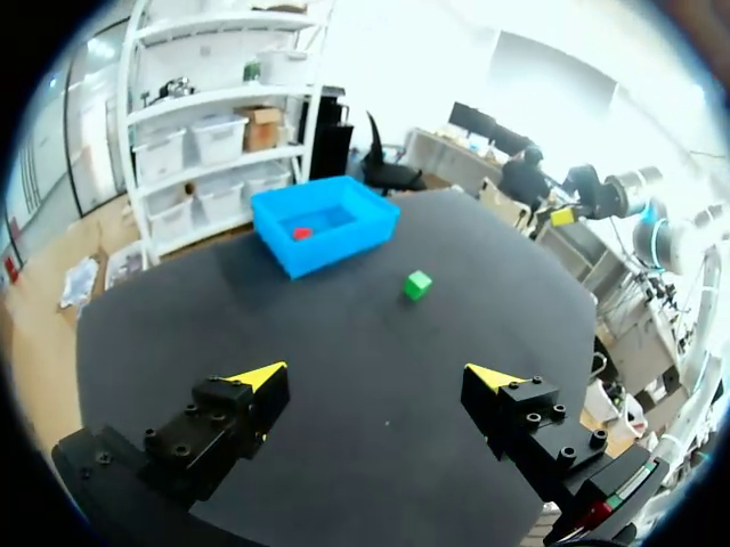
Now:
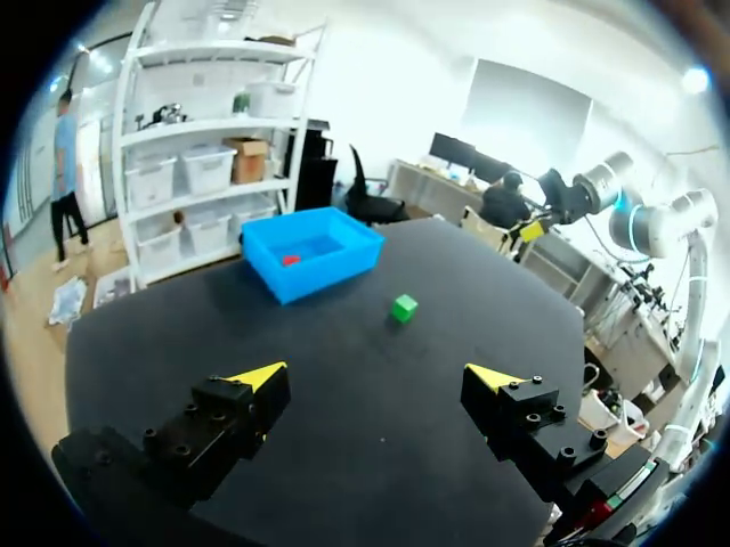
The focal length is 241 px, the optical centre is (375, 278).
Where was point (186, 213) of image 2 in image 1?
[197, 183]
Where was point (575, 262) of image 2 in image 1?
[591, 245]
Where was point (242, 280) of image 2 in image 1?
[251, 255]
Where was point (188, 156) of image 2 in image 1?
[198, 127]
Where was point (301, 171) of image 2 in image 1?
[316, 138]
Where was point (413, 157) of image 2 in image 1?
[432, 126]
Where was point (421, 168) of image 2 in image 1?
[439, 136]
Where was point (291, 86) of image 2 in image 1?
[303, 53]
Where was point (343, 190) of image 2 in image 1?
[360, 157]
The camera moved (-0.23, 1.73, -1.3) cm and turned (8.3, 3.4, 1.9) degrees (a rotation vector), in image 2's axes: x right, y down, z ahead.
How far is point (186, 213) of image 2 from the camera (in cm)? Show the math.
Same point in image 1: (197, 183)
Lens distortion: too large to triangulate
Estimated depth ≈ 109.9 cm
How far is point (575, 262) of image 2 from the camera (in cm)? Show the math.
Same point in image 1: (591, 245)
Lens distortion: too large to triangulate
Estimated depth ≈ 220.0 cm
